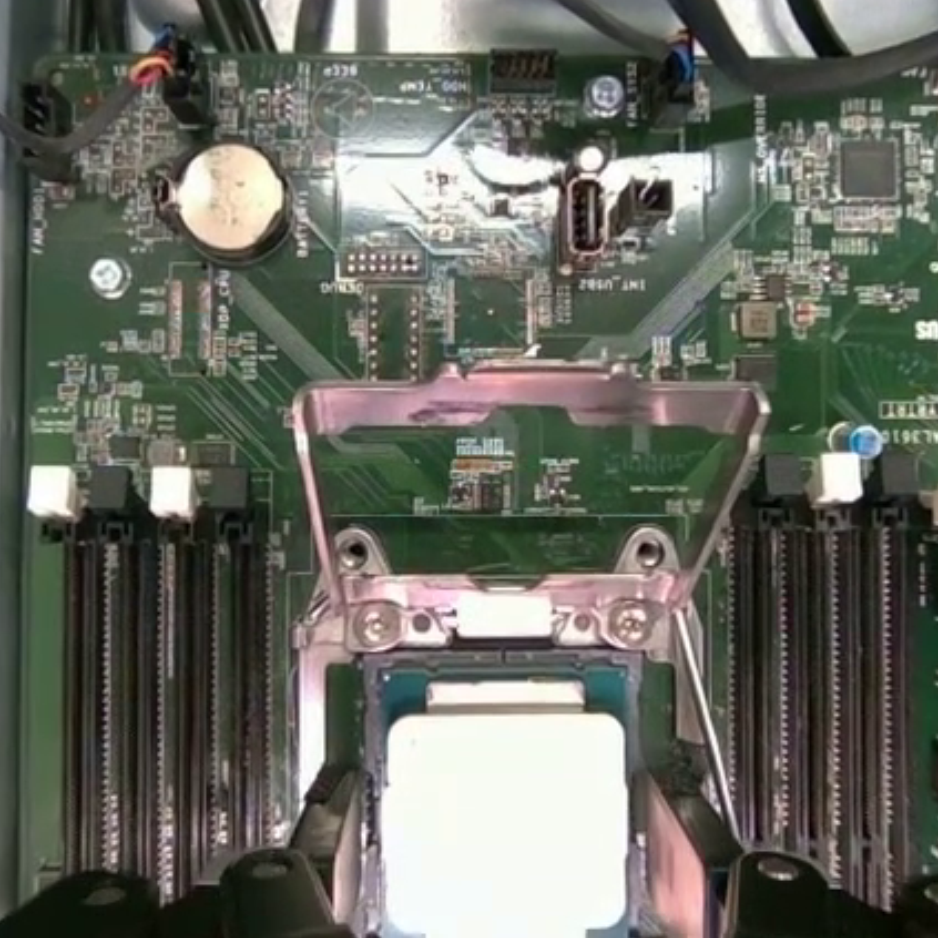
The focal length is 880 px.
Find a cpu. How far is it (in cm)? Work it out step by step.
Pixel: (502, 814)
Opposite edges: (380, 814), (628, 814)
Size in the image = 628 - 380 = 248 px
Real size: about 4.4 cm
Distance from the camera = focal length * real size / size in the image = 880 * 4.4 / 248 = 15.6 cm
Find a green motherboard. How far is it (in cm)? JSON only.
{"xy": [415, 178], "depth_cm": 17.0}
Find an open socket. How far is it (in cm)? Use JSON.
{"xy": [502, 668], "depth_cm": 16.0}
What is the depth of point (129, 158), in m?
0.17
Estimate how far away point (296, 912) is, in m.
0.09
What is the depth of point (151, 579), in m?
0.16
